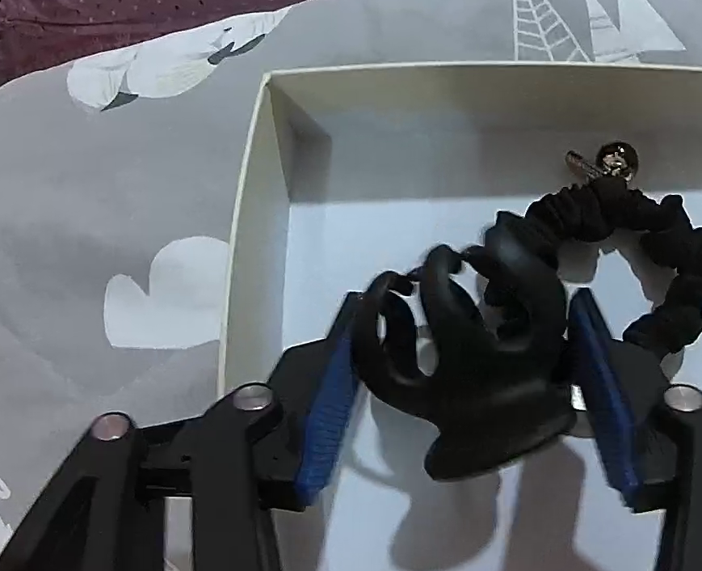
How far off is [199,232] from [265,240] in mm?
33

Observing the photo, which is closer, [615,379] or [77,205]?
[615,379]

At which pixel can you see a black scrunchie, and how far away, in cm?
[660, 248], 12.0 cm

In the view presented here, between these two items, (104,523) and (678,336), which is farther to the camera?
(678,336)

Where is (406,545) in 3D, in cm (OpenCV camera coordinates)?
(1.1, 7.2, 12.3)

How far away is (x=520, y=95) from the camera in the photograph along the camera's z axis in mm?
124

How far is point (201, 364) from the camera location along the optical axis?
5.71 inches

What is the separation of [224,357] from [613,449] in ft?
0.26

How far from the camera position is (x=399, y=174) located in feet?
0.49

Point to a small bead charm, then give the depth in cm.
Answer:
[615, 159], 12.7 cm

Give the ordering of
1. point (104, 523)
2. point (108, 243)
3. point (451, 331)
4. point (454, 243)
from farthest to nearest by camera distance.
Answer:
point (108, 243) > point (454, 243) > point (451, 331) > point (104, 523)

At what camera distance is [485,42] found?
0.15m

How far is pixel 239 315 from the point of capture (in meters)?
0.12

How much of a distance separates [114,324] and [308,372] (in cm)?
9.4

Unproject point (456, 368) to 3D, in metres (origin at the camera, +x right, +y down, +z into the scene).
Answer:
(0.020, 0.016, 0.096)

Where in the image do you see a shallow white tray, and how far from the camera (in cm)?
[255,181], 12.8 cm

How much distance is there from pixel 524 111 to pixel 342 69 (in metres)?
0.05

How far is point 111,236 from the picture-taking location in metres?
0.16

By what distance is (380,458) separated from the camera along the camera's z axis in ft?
0.43

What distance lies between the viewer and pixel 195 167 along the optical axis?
16.2 centimetres
